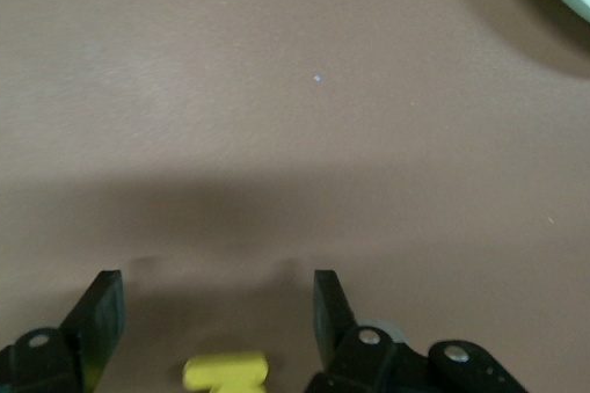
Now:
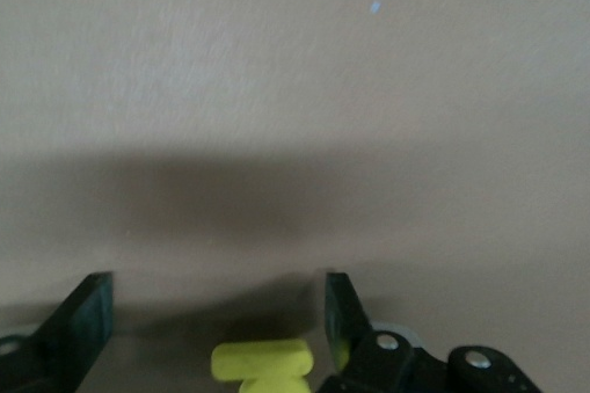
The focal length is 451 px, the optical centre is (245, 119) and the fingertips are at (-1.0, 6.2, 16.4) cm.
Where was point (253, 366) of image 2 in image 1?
[218, 376]
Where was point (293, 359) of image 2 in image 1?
[251, 369]
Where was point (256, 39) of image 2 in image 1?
[224, 97]
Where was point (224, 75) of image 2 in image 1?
[199, 121]
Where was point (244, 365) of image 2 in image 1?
[211, 375]
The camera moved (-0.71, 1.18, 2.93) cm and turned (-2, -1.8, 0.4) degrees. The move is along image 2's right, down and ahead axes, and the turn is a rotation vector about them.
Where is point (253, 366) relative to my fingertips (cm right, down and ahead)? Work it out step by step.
Match in image 1: (218, 376)
Lens distortion: small
Without the rotation = (218, 376) rotated by (2, 1.8, -0.4) degrees = (234, 355)
Parallax in x = 234 - 253 = -19 px
Pixels from centre = 234 - 245 = -11 px
Depth = (focal length · move right - pixels from centre · move ahead) / parallax = (451 · (-0.71) - (-11) · 2.93) / (-19) = (-320.21 - (-32.23)) / (-19) = -287.98 / (-19) = 15.2 cm
Right of the camera = (x - centre x) · depth / focal length = (253 - 245) · 15.2 / 451 = 0.3 cm
Down from the camera = (y - centre y) · depth / focal length = (366 - 119) · 15.2 / 451 = 8.3 cm
Offset = (right, down, depth) - fingertips = (0.3, 8.3, 15.2) - (-1.0, 6.2, 16.4) = (1.3, 2.1, -1.2) cm
Between the fingers? no
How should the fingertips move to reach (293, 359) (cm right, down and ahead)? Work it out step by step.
Match in image 1: (251, 369)
Lens distortion: small, but the parallax is too slight for a reliable depth
Depth ≈ 15.0 cm
Right of the camera = (x - centre x) · depth / focal length = (293 - 245) · 15.0 / 451 = 1.6 cm
Down from the camera = (y - centre y) · depth / focal length = (359 - 119) · 15.0 / 451 = 8.0 cm
Offset = (right, down, depth) - fingertips = (1.6, 8.0, 15.0) - (-1.0, 6.2, 16.4) = (2.6, 1.8, -1.4) cm
Between the fingers? maybe
